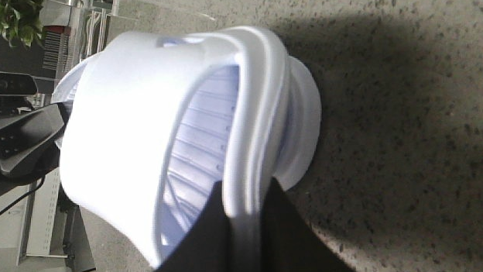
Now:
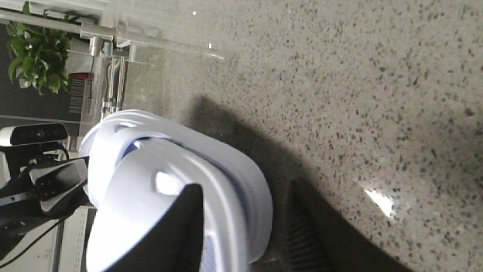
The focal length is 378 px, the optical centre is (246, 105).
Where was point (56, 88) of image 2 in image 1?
[29, 41]
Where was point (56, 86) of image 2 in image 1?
[29, 38]
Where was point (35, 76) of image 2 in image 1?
[5, 26]
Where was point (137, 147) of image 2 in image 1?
hidden
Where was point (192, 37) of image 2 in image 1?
out of view
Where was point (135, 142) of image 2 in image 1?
hidden
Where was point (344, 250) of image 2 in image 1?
on the gripper
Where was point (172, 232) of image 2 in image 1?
on the gripper
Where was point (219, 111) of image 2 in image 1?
hidden
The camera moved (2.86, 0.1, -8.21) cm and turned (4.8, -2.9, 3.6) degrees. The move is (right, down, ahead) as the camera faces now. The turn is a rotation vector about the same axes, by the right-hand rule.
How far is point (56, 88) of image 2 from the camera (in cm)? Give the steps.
In image 1: (29, 41)
Lens distortion: small
With the camera's turn undone = (29, 41) rotated by (-4.8, 2.9, -3.6) degrees = (53, 87)
Parallax in x = 53 − 56 = -3 px, too small to triangulate
Depth ≈ 158.0 cm
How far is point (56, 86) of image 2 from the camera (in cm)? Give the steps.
In image 1: (29, 38)
Lens distortion: small
With the camera's turn undone = (29, 38) rotated by (-4.8, 2.9, -3.6) degrees = (53, 84)
Parallax in x = 53 − 56 = -3 px, too small to triangulate
Depth ≈ 157.5 cm
